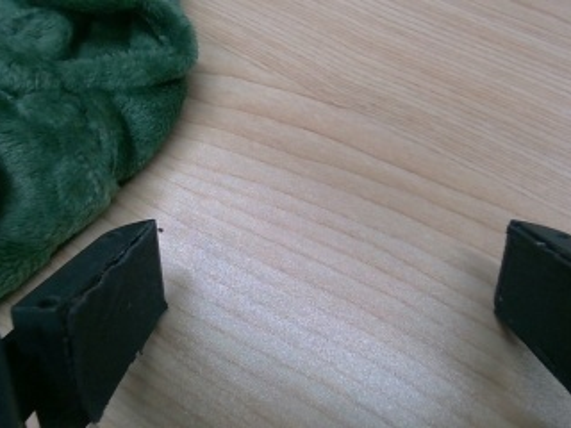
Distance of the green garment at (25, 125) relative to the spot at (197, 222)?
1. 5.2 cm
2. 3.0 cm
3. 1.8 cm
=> 1. 5.2 cm
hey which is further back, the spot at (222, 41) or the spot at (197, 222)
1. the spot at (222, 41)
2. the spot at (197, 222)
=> 1. the spot at (222, 41)
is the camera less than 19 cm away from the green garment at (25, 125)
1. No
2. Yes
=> 2. Yes
